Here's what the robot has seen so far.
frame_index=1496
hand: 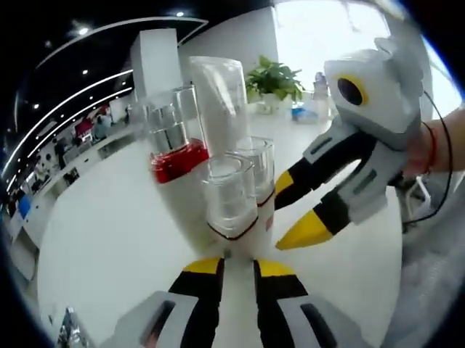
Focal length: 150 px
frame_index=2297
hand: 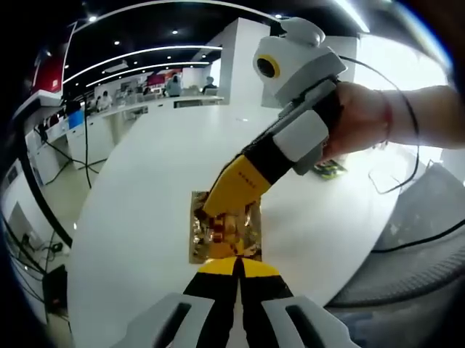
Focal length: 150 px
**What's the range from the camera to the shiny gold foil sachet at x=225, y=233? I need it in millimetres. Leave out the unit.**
124

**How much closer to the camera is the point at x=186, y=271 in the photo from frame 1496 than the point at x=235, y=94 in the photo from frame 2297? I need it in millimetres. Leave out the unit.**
2282

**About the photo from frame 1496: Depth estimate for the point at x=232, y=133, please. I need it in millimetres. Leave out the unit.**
100

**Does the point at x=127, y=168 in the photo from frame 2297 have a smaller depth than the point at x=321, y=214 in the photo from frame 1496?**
no

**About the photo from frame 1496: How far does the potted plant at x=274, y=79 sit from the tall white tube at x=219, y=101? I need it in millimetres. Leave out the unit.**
832

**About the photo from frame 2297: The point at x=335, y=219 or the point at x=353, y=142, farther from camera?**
point at x=335, y=219

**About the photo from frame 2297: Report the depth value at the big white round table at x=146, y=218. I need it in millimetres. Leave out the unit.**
151

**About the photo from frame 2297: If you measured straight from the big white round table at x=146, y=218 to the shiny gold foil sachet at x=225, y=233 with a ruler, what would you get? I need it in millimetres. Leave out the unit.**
100

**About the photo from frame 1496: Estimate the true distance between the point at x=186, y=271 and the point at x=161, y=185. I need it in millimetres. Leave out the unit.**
56

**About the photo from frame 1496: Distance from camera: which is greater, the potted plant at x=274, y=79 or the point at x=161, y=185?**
potted plant at x=274, y=79

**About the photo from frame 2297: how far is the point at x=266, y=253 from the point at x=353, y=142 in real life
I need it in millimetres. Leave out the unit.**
137

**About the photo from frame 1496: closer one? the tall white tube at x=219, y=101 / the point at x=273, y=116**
tall white tube at x=219, y=101

